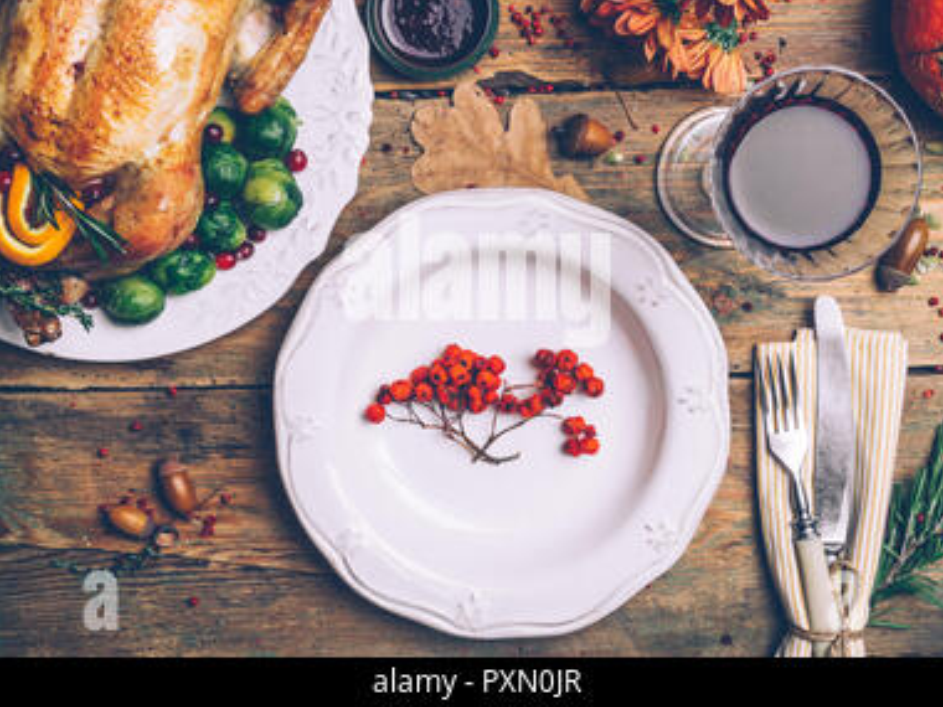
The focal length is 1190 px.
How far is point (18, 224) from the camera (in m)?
0.615
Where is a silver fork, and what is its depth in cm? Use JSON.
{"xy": [790, 460], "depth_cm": 70.4}
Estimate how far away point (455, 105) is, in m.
0.709
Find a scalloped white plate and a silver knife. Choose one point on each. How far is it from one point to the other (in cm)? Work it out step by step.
Scalloped white plate: pixel (527, 502), depth ≈ 72.1 cm
Silver knife: pixel (832, 430), depth ≈ 70.2 cm
Difference across the image ≈ 18.5 cm
Depth difference = 72.1 - 70.2 = 1.9 cm
Total distance = √(difference across the image² + depth difference²) = √(18.5² + 1.9²) = 18.6 cm
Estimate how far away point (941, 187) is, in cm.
72.1
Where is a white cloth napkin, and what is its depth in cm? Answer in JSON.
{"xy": [869, 475], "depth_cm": 70.8}
